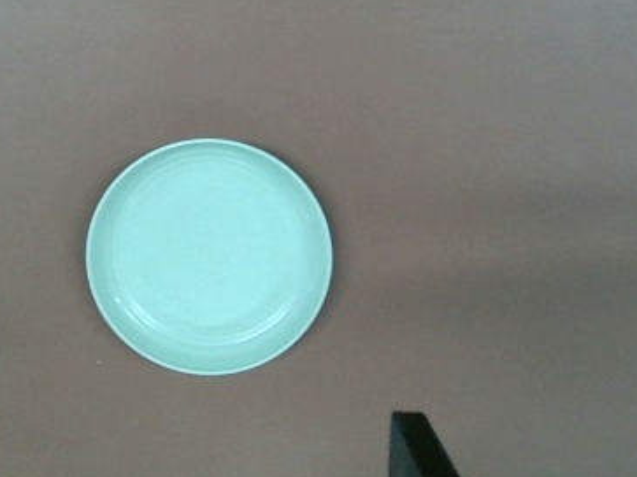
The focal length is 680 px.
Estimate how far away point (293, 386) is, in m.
0.594
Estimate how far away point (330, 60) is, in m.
0.542
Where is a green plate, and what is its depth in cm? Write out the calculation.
Location: (209, 256)
Opposite edges: (86, 257), (332, 257)
Apparent size = 332 - 86 = 246 px
True size ~ 19.9 cm
Distance from the camera = focal length * true size / apparent size = 680 * 19.9 / 246 = 55.0 cm
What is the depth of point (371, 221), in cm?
56.5
